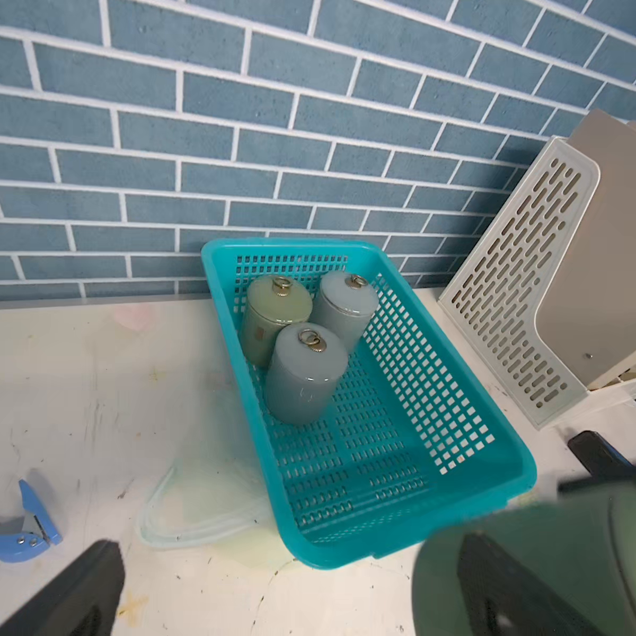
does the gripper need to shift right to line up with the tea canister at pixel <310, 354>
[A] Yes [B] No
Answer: A
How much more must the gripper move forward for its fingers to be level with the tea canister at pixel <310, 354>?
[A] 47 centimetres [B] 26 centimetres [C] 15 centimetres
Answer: B
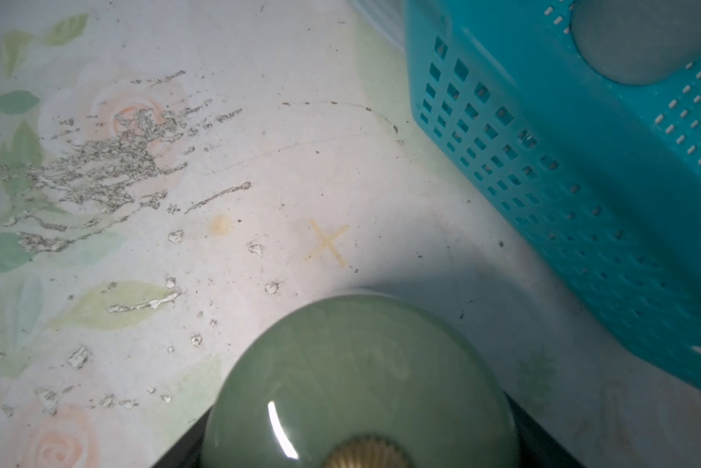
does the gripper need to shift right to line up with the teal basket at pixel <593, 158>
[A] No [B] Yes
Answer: B
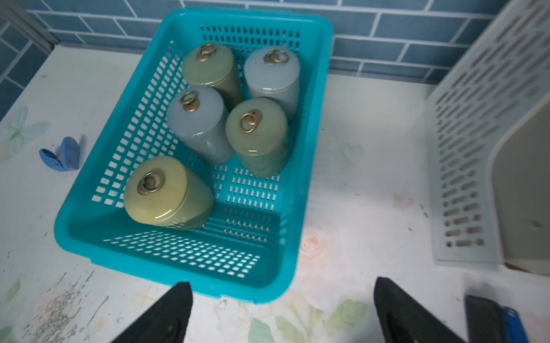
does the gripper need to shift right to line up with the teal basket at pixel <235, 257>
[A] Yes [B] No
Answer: B
